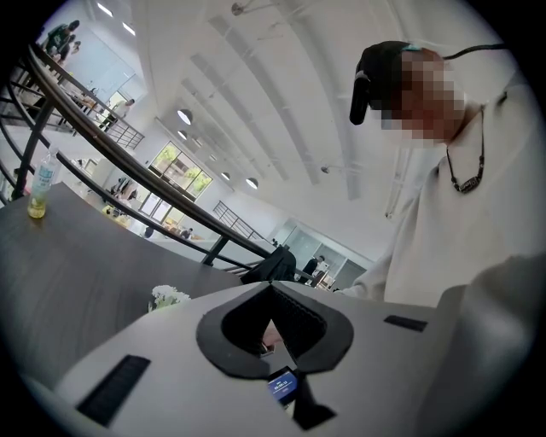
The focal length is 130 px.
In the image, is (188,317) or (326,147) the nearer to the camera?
(188,317)

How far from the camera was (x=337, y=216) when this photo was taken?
3800 mm

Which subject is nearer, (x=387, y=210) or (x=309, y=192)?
(x=387, y=210)

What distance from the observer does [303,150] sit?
2841 millimetres

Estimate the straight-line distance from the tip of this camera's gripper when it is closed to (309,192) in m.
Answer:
4.12

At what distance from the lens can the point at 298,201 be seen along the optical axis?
4526 millimetres

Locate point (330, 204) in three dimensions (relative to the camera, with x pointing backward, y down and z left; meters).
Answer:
(-3.742, -0.405, -1.803)

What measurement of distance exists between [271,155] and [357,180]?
8.022 feet

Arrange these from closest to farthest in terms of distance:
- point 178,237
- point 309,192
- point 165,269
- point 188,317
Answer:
point 188,317 → point 165,269 → point 178,237 → point 309,192

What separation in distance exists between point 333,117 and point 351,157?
2.825 ft

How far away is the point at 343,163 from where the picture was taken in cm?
244.6

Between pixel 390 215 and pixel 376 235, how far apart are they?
0.88 m

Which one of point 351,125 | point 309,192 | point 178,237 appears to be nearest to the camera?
point 178,237

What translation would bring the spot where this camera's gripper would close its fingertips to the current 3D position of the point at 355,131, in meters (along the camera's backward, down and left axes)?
(-1.625, -1.542, -1.423)

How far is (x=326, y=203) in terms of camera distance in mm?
3828

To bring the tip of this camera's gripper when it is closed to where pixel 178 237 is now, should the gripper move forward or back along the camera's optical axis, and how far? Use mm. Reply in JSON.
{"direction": "forward", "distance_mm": 557}

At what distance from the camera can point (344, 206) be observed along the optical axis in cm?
348.2

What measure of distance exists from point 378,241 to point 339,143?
9.700ft

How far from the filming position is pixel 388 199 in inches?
85.40

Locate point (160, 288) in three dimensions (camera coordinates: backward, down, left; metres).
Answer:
(-0.286, 0.216, 0.335)

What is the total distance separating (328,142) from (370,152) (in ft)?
2.73

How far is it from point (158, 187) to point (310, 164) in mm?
3166

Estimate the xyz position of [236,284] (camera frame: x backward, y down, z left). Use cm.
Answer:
(-79.5, 45.3, 23.7)

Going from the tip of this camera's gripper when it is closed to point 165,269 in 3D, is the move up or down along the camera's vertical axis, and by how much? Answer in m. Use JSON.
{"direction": "down", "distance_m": 0.170}

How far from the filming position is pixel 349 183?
2728mm

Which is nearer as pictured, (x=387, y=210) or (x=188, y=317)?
(x=188, y=317)

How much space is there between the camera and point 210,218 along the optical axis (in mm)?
744
